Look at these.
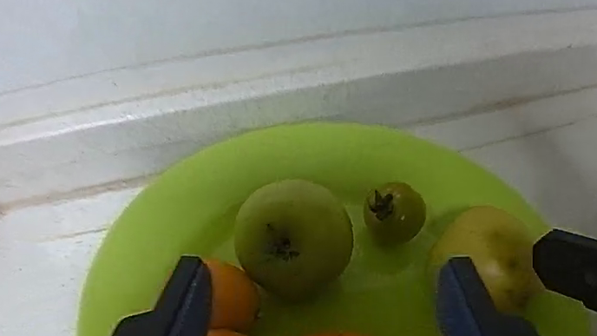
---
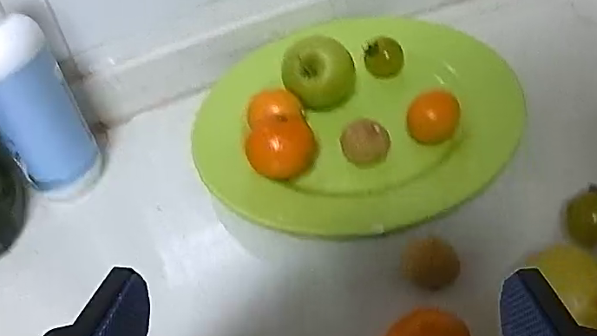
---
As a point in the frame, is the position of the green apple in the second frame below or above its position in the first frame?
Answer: Above.
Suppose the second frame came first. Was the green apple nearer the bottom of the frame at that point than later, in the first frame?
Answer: No.
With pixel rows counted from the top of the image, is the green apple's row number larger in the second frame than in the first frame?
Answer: No.
